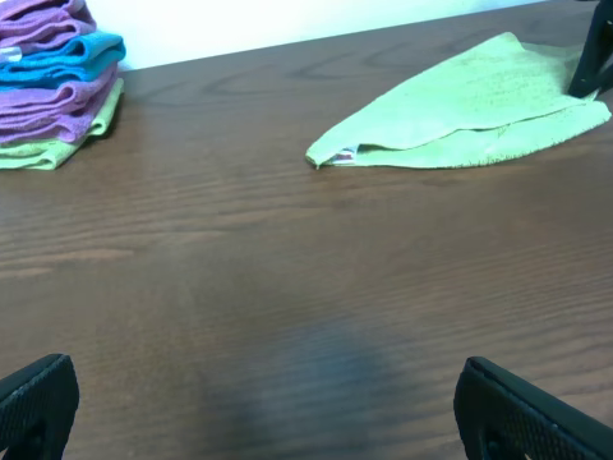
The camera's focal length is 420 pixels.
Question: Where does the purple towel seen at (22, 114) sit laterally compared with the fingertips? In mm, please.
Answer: Left 232 mm.

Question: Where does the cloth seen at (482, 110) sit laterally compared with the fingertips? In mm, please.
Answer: Right 210 mm.

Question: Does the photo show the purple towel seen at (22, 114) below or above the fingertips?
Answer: Above.

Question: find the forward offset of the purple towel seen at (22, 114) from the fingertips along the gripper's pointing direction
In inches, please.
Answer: 13.2 in.

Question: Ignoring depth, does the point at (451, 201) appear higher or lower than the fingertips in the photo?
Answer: Higher.

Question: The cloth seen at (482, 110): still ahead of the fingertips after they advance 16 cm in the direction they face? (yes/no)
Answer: Yes.

